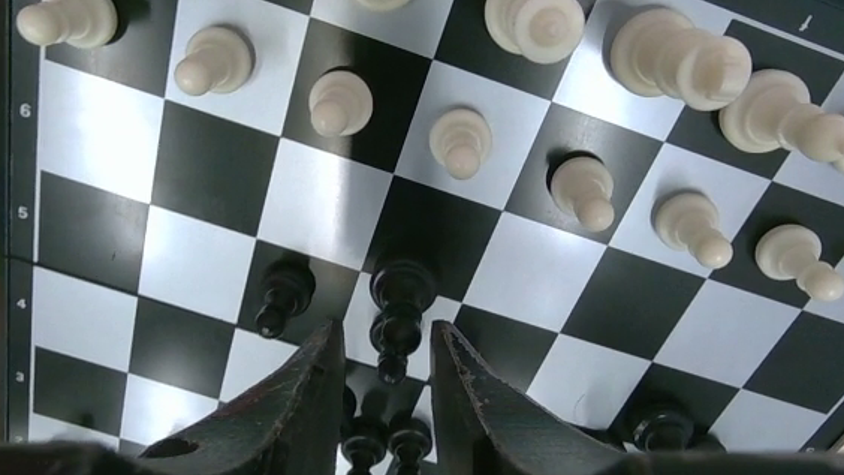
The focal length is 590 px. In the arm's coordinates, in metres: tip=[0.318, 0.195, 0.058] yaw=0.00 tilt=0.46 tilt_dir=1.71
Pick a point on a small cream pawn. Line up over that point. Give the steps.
Small cream pawn: pixel (584, 185)
Where the gripper would land: (389, 324)
Error right in the picture ~ 0.047 m
Error up in the picture ~ 0.036 m
Picture right, in the arm's axes = (cos(yaw), sin(yaw)) = (cos(0.00), sin(0.00)) = (1.000, 0.000)
Picture up, in the arm's axes = (-sin(yaw), cos(yaw)) = (0.000, 1.000)
Move = error right * picture right + error up * picture up = 0.047 * (1.000, 0.000) + 0.036 * (0.000, 1.000) = (0.047, 0.036) m
New position = tip + move = (0.318, 0.195) + (0.047, 0.036) = (0.365, 0.231) m
Distance to move = sqrt(0.047**2 + 0.036**2) = 0.059 m
Lined up to begin with (within 0.02 m)? 0.059 >= 0.02, so no
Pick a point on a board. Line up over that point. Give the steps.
Board: pixel (151, 200)
Where the gripper would land: (389, 324)
Error right in the picture ~ -0.069 m
Error up in the picture ~ 0.025 m
Picture right, in the arm's axes = (cos(yaw), sin(yaw)) = (cos(0.00), sin(0.00)) = (1.000, 0.000)
Picture up, in the arm's axes = (-sin(yaw), cos(yaw)) = (0.000, 1.000)
Move = error right * picture right + error up * picture up = -0.069 * (1.000, 0.000) + 0.025 * (0.000, 1.000) = (-0.069, 0.025) m
New position = tip + move = (0.318, 0.195) + (-0.069, 0.025) = (0.249, 0.220) m
Distance to move = sqrt((-0.069)**2 + 0.025**2) = 0.073 m
Lined up to begin with (within 0.02 m)? 0.073 >= 0.02, so no
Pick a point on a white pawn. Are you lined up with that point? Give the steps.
White pawn: pixel (789, 249)
Where the gripper would land: (389, 324)
Error right in the picture ~ 0.104 m
Error up in the picture ~ 0.019 m
Picture right, in the arm's axes = (cos(yaw), sin(yaw)) = (cos(0.00), sin(0.00)) = (1.000, 0.000)
Picture up, in the arm's axes = (-sin(yaw), cos(yaw)) = (0.000, 1.000)
Move = error right * picture right + error up * picture up = 0.104 * (1.000, 0.000) + 0.019 * (0.000, 1.000) = (0.104, 0.019) m
New position = tip + move = (0.318, 0.195) + (0.104, 0.019) = (0.422, 0.214) m
Distance to move = sqrt(0.104**2 + 0.019**2) = 0.106 m
Lined up (within 0.02 m)? 0.106 >= 0.02, so no
